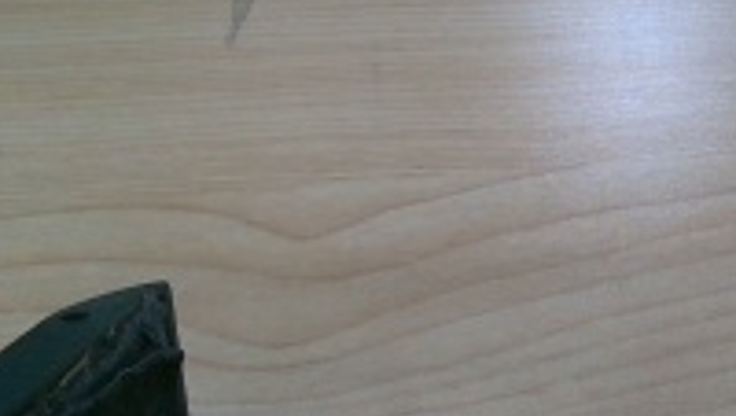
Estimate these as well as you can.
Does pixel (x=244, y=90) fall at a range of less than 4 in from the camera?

No.

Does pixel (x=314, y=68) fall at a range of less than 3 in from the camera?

No.

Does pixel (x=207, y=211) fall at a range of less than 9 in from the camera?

Yes.

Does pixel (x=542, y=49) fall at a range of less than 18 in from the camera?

Yes.

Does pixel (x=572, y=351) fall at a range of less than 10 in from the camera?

Yes.

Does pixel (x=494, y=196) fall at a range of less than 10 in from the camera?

Yes.

